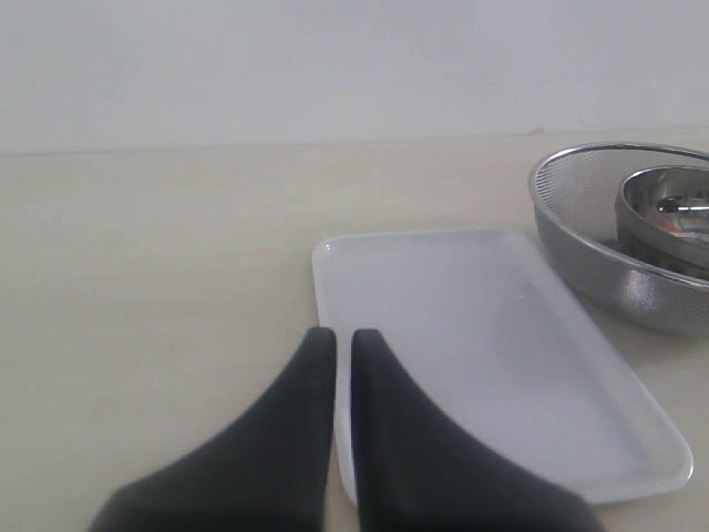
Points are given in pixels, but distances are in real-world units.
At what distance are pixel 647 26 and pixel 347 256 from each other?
1.560ft

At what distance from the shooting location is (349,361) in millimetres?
111

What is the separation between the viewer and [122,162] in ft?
2.036

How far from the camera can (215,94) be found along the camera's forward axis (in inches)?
24.49

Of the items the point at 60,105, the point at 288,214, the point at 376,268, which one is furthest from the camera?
the point at 60,105

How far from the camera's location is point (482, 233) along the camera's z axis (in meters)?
0.497

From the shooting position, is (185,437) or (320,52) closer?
(185,437)

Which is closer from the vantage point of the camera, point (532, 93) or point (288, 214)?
point (288, 214)

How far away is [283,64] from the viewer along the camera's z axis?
0.613 meters

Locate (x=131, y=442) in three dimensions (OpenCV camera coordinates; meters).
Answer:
(-0.125, 0.114, 0.312)

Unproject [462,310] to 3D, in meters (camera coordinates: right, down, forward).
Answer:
(0.082, 0.052, 0.407)

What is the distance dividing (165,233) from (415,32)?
35.0 centimetres

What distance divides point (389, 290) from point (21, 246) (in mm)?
320

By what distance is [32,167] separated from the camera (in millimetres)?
605

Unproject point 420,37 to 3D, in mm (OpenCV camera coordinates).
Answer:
(77, -230, 616)

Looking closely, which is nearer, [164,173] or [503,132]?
[164,173]

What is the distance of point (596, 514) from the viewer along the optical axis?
27.7 centimetres

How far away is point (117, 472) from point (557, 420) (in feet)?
0.818

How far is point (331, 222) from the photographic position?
1.690 feet

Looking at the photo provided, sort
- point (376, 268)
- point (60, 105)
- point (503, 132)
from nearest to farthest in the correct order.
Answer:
point (376, 268)
point (60, 105)
point (503, 132)

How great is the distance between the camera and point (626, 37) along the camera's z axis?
0.650m

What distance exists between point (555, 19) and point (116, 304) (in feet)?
1.805

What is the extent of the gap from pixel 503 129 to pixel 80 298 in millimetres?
520
